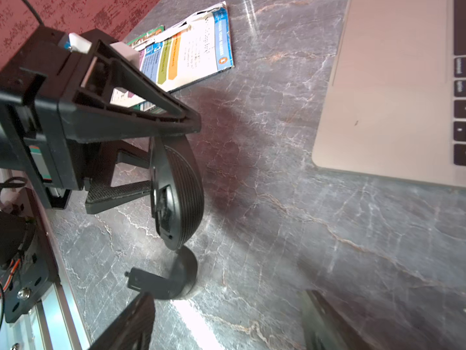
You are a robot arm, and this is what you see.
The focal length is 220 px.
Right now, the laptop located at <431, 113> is 21 cm from the gripper tips.
